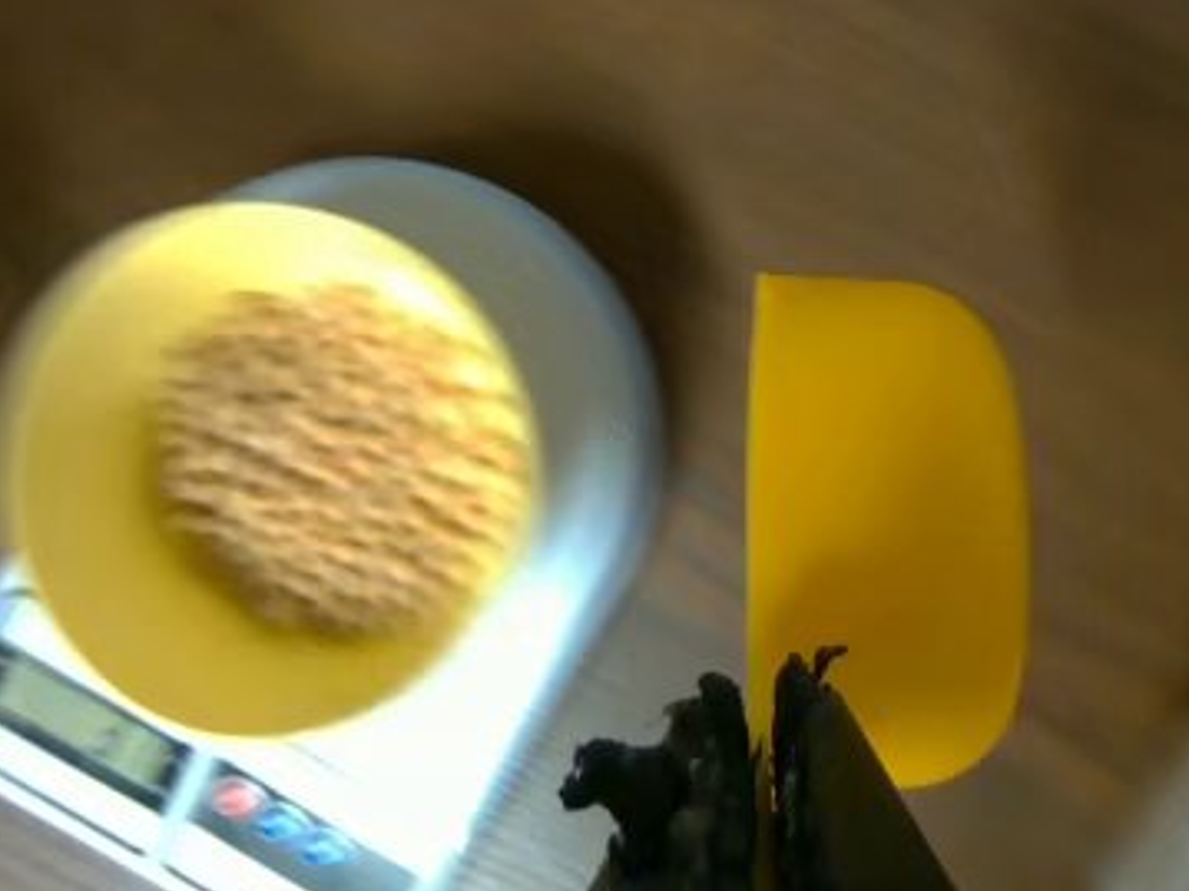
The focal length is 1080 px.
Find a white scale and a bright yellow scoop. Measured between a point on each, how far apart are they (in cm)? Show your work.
White scale: pixel (303, 833), depth ≈ 30.3 cm
Bright yellow scoop: pixel (885, 422), depth ≈ 12.2 cm
Gap across the image ≈ 18.4 cm
Depth gap = 30.3 − 12.2 = 18.1 cm
Straight-line distance = √(gap across the image² + depth gap²) = √(18.4² + 18.1²) = 25.8 cm
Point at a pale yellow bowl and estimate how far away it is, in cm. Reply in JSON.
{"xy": [230, 677], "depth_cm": 25.5}
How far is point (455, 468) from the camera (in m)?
0.27
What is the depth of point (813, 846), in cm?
7.0
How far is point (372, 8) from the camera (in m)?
0.32
